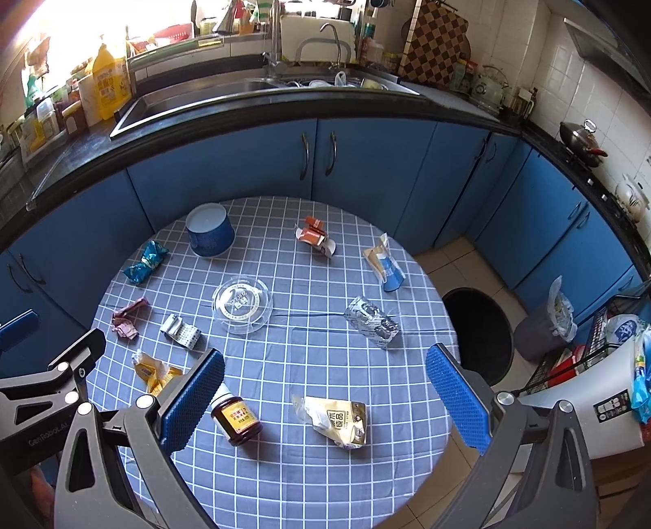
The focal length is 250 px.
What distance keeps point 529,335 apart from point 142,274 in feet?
4.655

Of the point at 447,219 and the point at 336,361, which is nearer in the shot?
the point at 336,361

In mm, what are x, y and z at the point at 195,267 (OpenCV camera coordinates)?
(-204, -15, 355)

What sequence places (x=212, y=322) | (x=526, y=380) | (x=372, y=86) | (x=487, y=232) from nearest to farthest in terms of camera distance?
1. (x=212, y=322)
2. (x=372, y=86)
3. (x=526, y=380)
4. (x=487, y=232)

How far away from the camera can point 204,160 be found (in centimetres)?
36.7

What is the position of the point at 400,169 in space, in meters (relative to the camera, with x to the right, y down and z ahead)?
(0.208, -0.301, 0.636)

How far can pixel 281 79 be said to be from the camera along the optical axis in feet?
1.967

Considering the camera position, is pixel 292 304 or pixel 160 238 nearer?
pixel 292 304

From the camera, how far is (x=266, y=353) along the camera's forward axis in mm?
295

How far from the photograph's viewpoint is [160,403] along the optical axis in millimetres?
65

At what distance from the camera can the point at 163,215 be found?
402 mm

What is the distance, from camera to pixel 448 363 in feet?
0.302

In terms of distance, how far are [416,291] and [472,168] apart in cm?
76.2

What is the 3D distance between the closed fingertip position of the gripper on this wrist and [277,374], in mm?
183

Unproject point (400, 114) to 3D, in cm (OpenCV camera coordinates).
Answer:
(17.4, -37.8, 47.6)

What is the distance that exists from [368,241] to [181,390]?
38.3cm

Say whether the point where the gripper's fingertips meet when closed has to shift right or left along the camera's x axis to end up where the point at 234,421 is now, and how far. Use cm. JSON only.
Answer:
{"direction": "left", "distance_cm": 9.2}

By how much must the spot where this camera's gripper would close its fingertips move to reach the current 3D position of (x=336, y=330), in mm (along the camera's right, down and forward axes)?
(12, 34, 195)

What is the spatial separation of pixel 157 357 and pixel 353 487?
0.293 m

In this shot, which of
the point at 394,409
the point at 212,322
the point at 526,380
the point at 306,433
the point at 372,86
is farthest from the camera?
the point at 526,380

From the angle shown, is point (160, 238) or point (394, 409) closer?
point (394, 409)

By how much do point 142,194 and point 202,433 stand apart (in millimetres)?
396

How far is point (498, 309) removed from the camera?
1.495ft

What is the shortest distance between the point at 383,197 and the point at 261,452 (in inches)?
27.20

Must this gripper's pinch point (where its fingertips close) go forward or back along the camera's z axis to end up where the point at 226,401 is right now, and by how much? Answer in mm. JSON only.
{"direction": "forward", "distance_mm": 91}

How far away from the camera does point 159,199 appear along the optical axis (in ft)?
1.220

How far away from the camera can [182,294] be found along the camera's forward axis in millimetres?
325
